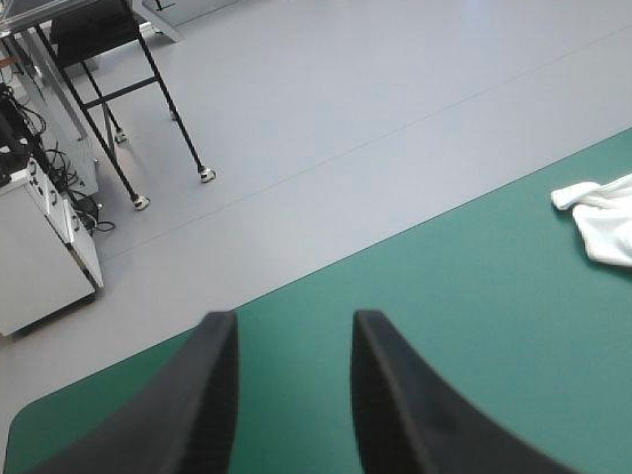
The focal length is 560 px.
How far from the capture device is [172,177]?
2842 mm

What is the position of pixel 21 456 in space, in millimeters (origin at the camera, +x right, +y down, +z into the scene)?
(-371, 275, 721)

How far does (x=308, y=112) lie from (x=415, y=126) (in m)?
0.66

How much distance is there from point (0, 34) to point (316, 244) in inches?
55.59

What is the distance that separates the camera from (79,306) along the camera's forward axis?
2224mm

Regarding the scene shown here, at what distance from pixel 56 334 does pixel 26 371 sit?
0.548 feet

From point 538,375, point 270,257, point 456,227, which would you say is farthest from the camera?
point 270,257

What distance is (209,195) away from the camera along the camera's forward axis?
2.60 meters

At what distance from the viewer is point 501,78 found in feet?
8.91

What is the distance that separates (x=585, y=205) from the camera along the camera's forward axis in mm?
782

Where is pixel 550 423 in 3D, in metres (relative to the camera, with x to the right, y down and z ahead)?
(0.226, 0.180, 0.576)

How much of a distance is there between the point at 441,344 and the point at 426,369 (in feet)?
2.01

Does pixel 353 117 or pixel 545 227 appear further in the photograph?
pixel 353 117

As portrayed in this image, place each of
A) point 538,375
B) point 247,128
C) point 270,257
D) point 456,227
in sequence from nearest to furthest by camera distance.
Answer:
point 538,375 → point 456,227 → point 270,257 → point 247,128

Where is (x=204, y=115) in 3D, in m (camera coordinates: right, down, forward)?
(-0.666, -0.721, 3.299)

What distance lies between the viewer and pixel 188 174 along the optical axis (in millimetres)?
2826

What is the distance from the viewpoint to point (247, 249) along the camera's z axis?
2.21 metres

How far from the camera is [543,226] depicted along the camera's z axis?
0.79 metres

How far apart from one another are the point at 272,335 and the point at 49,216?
5.115 ft

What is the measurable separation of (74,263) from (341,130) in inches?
53.24

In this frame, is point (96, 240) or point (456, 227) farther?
point (96, 240)

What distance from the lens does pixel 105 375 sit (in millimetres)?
793
